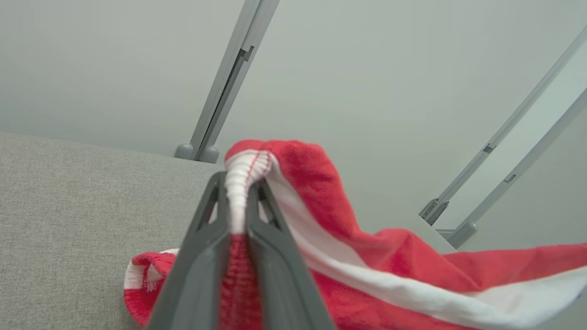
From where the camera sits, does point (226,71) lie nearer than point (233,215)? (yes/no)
no
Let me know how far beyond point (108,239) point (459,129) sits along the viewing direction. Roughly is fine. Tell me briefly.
The distance from the camera to point (459,129) exceeds that to point (108,239) by 35 inches.
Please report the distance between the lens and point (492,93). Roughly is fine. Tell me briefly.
Point (492,93) lies at roughly 43 inches from the camera.
